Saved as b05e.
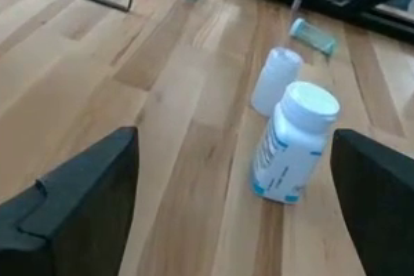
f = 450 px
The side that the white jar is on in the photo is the right.
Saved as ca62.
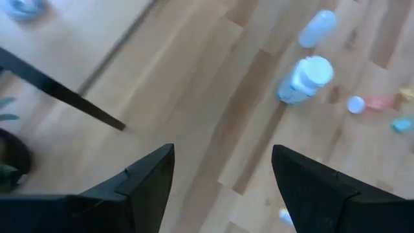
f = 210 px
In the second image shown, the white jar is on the right.
